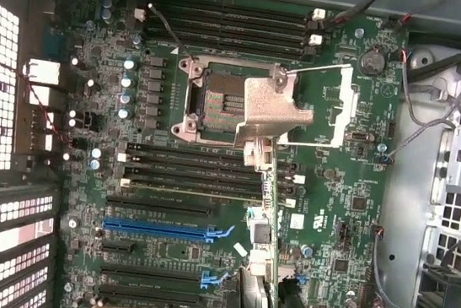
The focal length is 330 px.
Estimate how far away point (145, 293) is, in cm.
29.6
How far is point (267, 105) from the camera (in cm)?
11.8
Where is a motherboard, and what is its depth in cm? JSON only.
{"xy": [168, 215], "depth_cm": 29.3}
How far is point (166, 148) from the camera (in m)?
0.285
